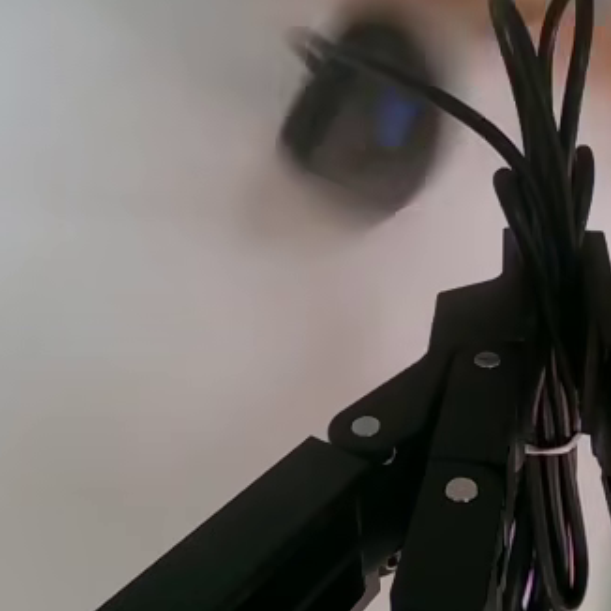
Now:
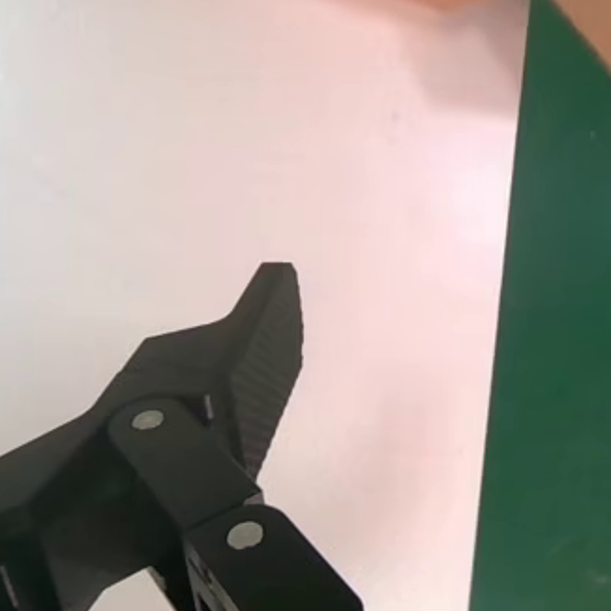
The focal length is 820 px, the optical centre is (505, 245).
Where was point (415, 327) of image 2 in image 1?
hidden
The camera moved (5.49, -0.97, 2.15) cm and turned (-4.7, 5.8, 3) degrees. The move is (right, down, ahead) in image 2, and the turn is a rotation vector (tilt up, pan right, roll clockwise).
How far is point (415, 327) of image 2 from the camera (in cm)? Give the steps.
Same point in image 1: hidden, so can't triangulate
Depth ≈ 32.2 cm
